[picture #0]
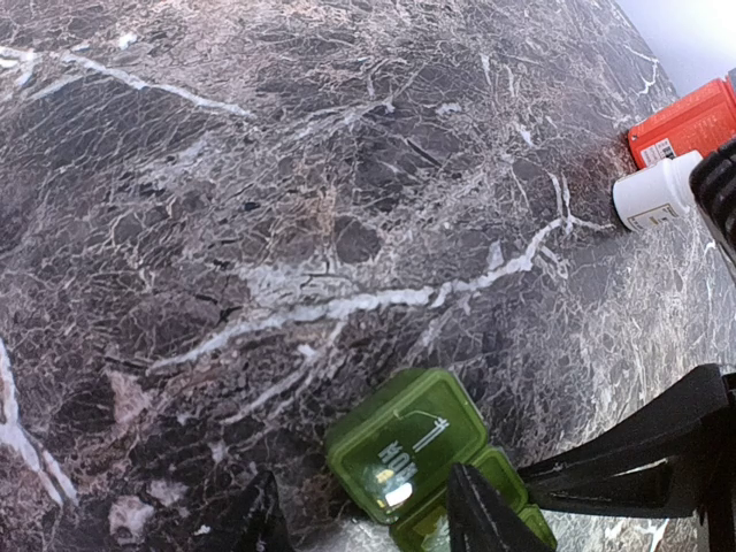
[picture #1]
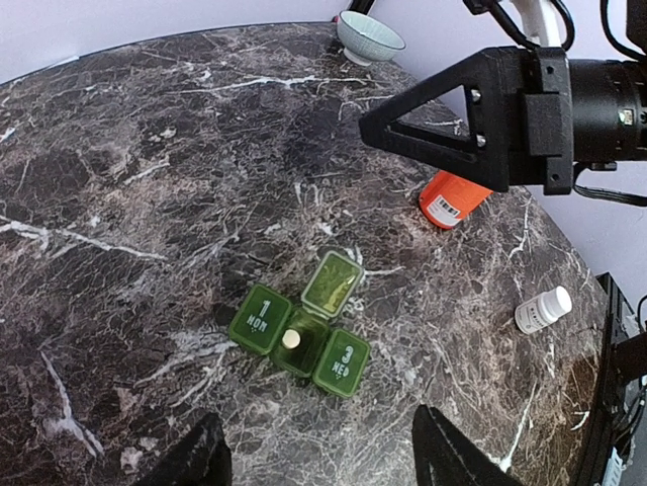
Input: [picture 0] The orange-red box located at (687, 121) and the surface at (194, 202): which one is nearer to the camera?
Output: surface at (194, 202)
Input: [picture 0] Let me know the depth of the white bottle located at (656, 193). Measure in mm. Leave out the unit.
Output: 169
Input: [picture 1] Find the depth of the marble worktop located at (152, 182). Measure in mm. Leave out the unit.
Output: 249
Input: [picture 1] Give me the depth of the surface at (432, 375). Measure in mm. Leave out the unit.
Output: 253
